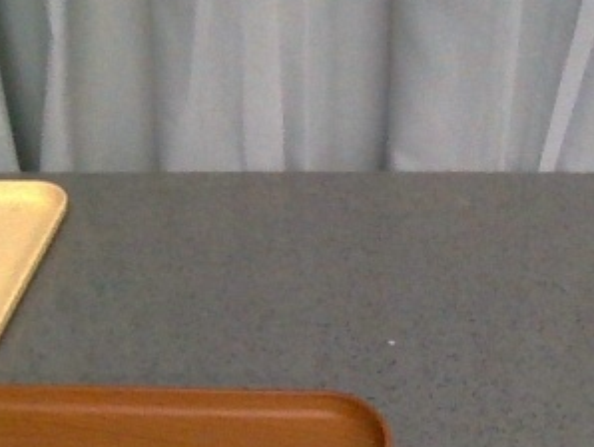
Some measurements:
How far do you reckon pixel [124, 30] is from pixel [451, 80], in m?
0.245 m.

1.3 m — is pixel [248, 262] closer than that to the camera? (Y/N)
Y.

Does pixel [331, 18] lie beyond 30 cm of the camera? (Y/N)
Y.

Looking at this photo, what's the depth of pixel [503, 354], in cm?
45.3 cm.

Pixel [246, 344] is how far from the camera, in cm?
46.6 cm.

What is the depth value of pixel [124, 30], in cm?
61.1 cm.

